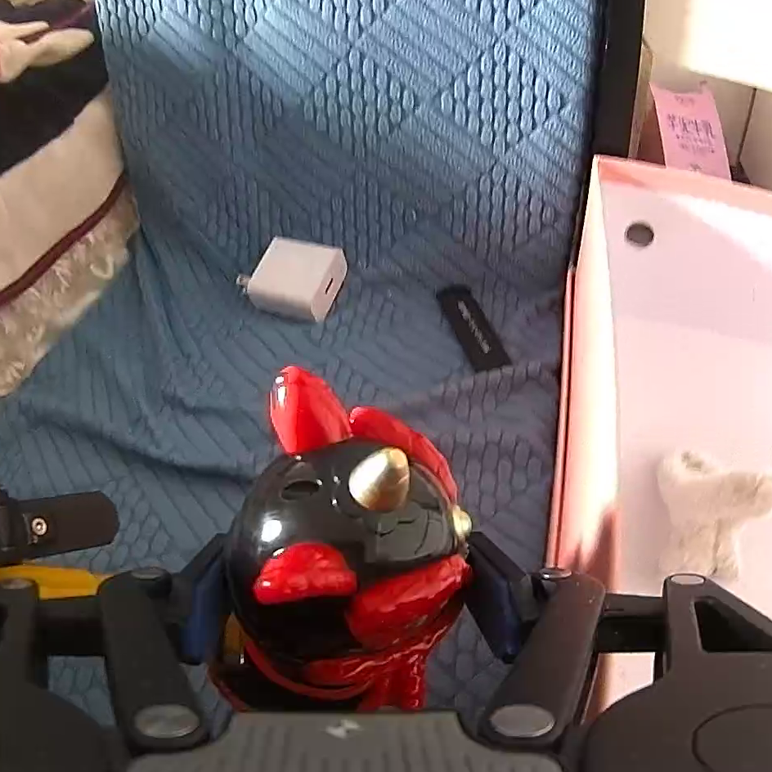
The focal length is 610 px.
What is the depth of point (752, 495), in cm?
21.9
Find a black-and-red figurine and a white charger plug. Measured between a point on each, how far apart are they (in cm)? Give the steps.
Black-and-red figurine: pixel (347, 543), depth: about 10.2 cm
White charger plug: pixel (297, 280), depth: about 40.0 cm
Gap across the image: about 11.3 cm
Depth gap = 40.0 - 10.2 = 29.8 cm
Total distance = sqrt(gap across the image^2 + depth gap^2) = sqrt(11.3^2 + 29.8^2) = 31.9 cm
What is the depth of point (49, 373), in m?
0.398
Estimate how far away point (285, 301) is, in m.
0.402
